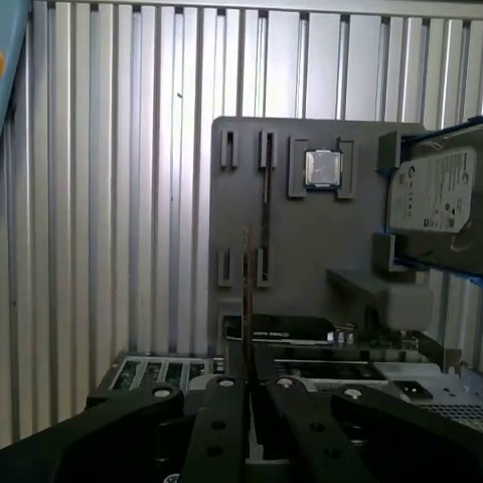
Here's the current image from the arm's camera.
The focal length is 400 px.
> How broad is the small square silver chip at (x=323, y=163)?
3.4 cm.
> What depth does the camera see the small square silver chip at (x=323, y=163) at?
36.7 cm.
